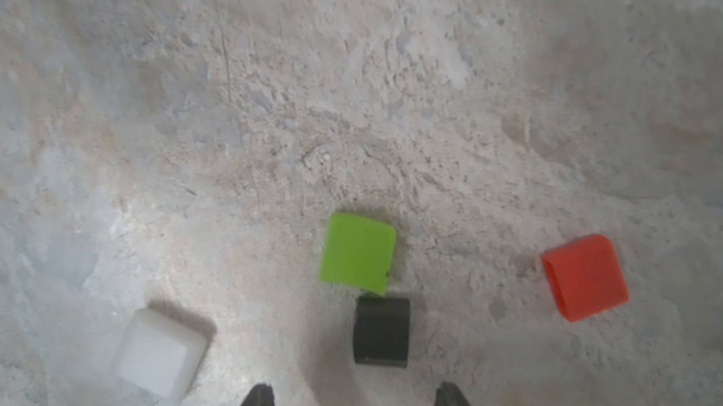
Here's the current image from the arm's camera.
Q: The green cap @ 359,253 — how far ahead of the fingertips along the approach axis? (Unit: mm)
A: Still 22 millimeters.
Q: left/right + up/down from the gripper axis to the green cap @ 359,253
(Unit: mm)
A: It's 1 millimeter right and 24 millimeters up in the gripper's frame.
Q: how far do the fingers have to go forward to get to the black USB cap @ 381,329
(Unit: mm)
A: 15 millimeters or so.
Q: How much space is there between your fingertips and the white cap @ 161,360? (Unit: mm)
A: Something like 57 millimeters.
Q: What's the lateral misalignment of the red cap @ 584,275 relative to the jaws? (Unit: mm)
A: Best guess: 59 millimeters right.
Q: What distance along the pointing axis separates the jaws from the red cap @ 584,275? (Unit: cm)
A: 2.0 centimeters in the pointing direction.
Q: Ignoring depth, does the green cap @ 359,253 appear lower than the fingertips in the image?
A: No.
